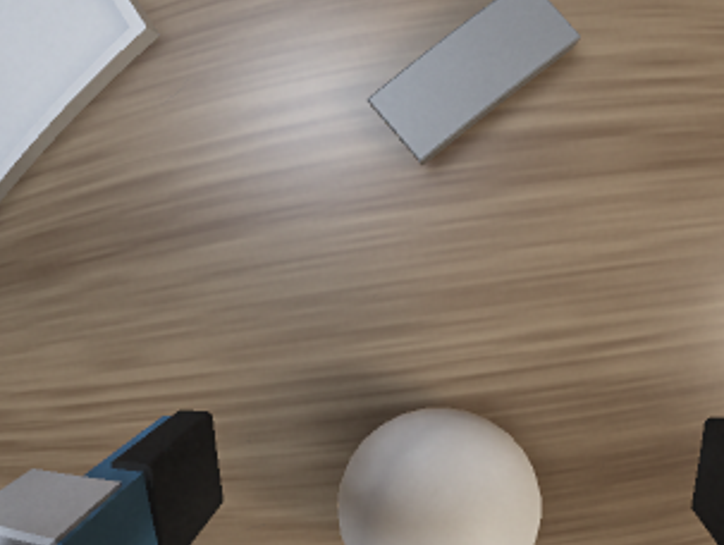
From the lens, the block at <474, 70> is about 18.3 cm away.
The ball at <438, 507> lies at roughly 14.9 cm from the camera.
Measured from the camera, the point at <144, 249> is 22.3 cm away.
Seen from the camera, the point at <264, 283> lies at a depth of 21.6 cm.
